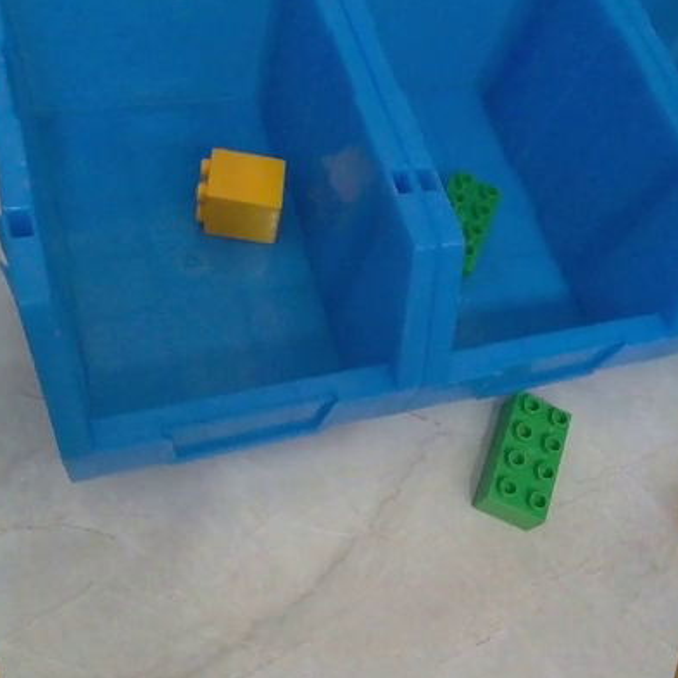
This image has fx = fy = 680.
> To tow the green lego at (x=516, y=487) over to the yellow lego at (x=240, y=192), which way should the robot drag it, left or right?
Left.
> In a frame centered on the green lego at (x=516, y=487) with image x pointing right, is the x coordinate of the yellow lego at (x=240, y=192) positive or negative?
Negative.
